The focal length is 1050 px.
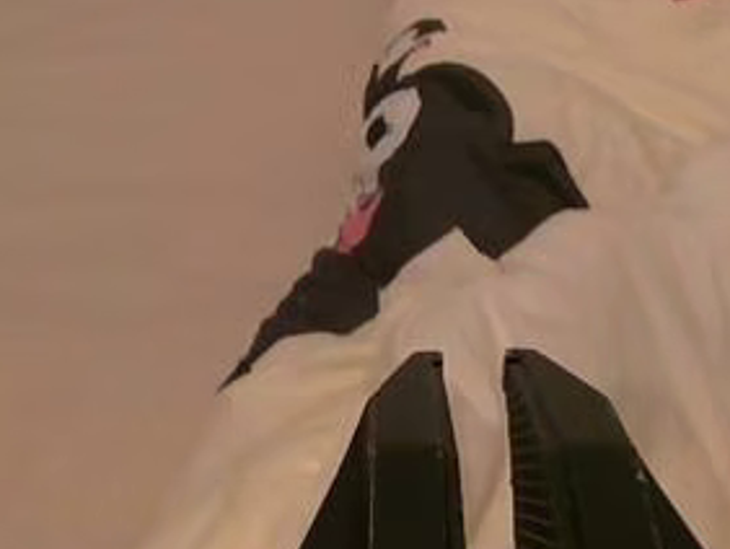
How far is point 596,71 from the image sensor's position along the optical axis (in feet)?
1.663

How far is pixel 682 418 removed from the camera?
33.2 cm

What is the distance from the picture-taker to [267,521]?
0.219 meters

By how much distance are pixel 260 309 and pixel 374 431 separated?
40.5cm

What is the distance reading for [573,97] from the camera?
18.45 inches

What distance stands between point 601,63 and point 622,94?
3.4 centimetres

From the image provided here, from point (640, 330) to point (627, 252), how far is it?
36 millimetres

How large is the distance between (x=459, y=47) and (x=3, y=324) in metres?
0.252

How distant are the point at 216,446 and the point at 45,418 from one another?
125 mm

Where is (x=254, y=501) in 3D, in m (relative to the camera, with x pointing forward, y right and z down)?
(0.226, -0.024, 0.048)

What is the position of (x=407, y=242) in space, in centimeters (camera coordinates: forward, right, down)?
(42.2, 1.7, -1.3)

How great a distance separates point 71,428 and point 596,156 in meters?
0.252

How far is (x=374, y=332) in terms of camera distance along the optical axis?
0.402 metres

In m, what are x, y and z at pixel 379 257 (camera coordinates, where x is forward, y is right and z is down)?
(0.429, 0.005, -0.007)

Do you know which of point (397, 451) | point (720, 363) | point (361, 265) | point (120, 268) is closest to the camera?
point (397, 451)

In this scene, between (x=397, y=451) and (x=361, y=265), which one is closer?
(x=397, y=451)

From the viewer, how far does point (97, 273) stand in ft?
1.721

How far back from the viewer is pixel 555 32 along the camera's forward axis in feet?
1.755

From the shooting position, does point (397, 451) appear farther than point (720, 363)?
No

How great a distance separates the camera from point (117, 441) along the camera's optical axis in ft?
1.447

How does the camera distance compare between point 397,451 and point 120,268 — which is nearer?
point 397,451

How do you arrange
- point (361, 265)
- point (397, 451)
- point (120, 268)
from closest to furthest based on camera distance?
point (397, 451) → point (361, 265) → point (120, 268)

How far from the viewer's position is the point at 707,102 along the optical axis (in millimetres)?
495
